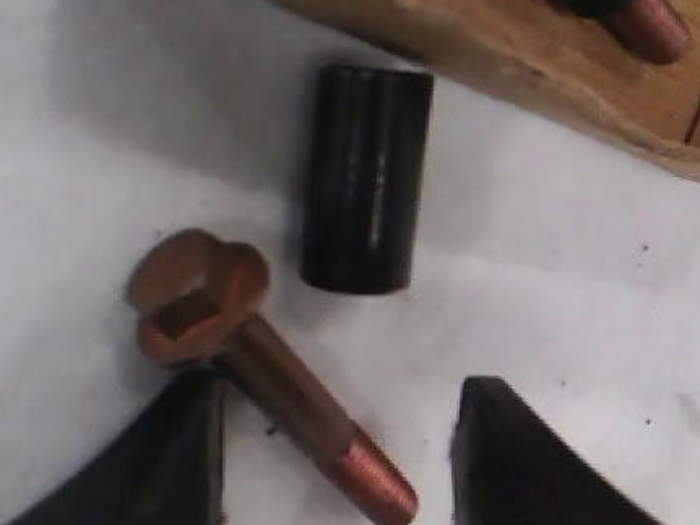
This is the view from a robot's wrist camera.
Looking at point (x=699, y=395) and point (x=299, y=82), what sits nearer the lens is point (x=299, y=82).
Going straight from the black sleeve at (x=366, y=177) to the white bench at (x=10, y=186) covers 4.8 centimetres.
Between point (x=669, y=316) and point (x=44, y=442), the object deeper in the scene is point (x=669, y=316).
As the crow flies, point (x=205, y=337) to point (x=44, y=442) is 2.9 centimetres.
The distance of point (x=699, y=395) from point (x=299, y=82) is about 14.9 centimetres.
